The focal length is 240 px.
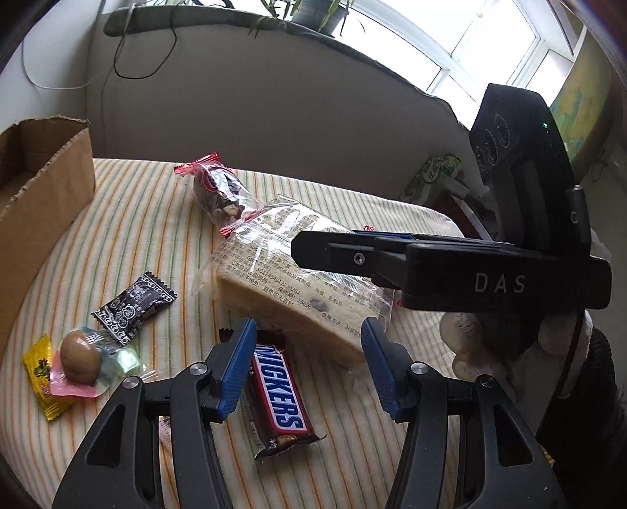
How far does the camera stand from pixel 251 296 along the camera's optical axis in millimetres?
125

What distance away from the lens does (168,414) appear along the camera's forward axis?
0.061m

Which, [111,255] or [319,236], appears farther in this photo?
[111,255]

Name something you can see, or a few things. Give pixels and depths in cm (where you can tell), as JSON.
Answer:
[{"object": "yellow packet", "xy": [41, 368]}, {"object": "brown egg-shaped sweet", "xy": [78, 358]}, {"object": "black candy", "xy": [133, 305], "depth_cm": 10.6}, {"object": "green pack", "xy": [435, 176], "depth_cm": 74.2}]

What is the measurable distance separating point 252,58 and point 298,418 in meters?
0.619

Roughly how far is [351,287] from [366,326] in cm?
3.5

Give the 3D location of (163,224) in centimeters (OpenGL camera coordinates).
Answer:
(-11.0, 2.7, -15.7)

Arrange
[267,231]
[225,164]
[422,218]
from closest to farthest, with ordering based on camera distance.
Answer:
1. [267,231]
2. [422,218]
3. [225,164]

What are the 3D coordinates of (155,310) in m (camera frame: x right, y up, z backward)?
(-0.089, -0.029, -0.118)

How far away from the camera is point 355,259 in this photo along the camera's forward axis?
0.312 ft

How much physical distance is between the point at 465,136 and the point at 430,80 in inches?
35.63

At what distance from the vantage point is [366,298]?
13.8cm

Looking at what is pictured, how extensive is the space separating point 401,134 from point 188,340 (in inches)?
30.82

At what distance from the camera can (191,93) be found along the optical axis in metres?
0.414

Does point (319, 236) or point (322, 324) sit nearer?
point (319, 236)

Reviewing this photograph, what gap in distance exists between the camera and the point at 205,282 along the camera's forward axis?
0.483 feet

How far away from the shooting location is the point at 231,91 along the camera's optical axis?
0.444 metres

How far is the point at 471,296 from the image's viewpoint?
0.061m
